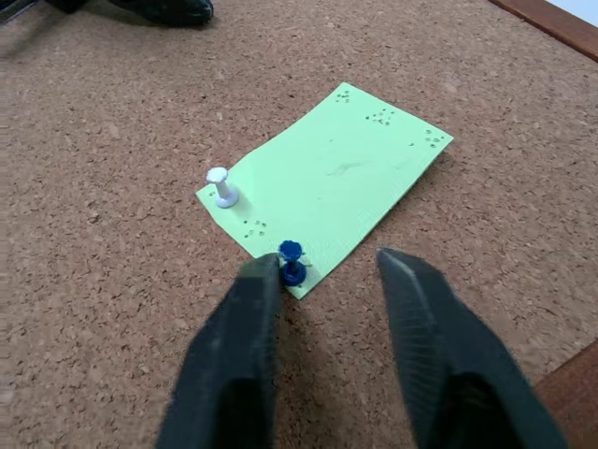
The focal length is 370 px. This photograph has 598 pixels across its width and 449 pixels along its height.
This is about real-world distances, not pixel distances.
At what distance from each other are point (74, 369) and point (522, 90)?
18.5 centimetres

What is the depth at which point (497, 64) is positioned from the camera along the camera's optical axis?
0.159 meters

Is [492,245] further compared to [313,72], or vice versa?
[313,72]

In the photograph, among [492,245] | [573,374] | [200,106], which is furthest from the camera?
[200,106]

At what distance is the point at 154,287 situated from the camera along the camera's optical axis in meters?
0.106

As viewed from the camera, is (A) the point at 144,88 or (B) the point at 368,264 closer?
(B) the point at 368,264

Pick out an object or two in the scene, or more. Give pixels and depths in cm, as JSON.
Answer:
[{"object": "blue pushpin", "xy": [291, 260], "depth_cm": 9.8}, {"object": "white pushpin", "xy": [220, 185], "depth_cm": 11.3}, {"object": "green note", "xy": [327, 188], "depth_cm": 12.3}]

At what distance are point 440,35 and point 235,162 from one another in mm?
118

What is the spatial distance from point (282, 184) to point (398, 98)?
0.207 feet

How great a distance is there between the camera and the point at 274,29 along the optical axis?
0.574 feet

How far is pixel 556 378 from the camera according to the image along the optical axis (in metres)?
0.089

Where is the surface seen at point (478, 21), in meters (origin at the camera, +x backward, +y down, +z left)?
(-0.176, -0.099, -0.090)

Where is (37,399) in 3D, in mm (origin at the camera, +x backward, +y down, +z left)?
(-91, 43, 64)

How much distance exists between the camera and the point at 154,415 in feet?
0.289

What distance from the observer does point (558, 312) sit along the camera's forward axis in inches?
3.95

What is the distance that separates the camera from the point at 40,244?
0.115m

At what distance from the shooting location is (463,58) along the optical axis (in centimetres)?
16.1

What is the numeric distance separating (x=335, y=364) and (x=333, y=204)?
0.050 metres
